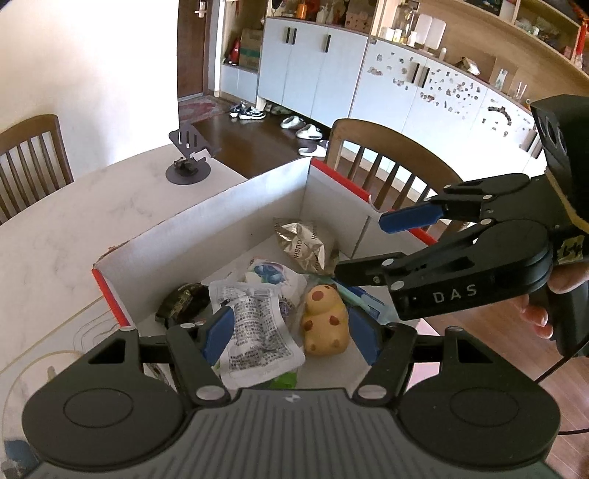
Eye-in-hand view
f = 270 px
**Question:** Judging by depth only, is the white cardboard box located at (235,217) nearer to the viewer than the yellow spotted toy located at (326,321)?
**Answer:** No.

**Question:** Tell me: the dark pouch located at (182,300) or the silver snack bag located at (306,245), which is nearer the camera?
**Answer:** The dark pouch.

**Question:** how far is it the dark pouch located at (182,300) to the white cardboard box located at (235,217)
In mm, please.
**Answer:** 108 millimeters.

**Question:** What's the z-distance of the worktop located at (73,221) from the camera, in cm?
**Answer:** 34.5 centimeters.

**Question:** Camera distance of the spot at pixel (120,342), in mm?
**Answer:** 78 millimeters.

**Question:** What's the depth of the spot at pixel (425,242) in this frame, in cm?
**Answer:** 27.5 centimeters.

